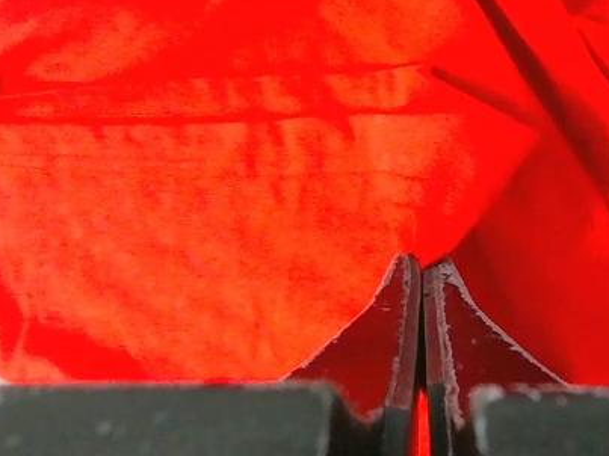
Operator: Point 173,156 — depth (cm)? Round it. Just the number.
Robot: 25
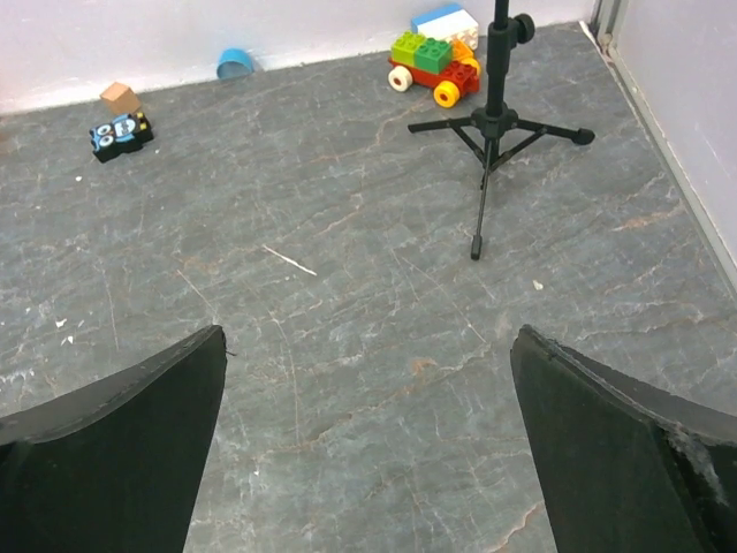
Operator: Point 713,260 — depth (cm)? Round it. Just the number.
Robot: 42
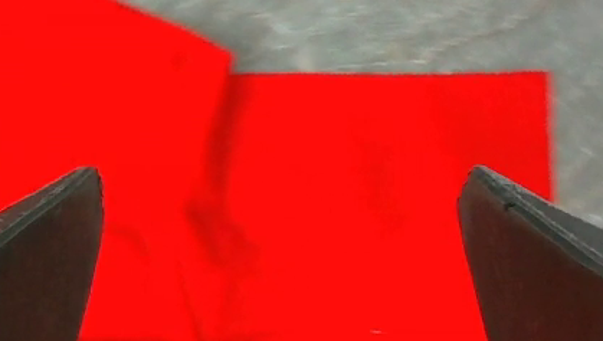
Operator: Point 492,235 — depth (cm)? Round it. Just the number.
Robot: 13
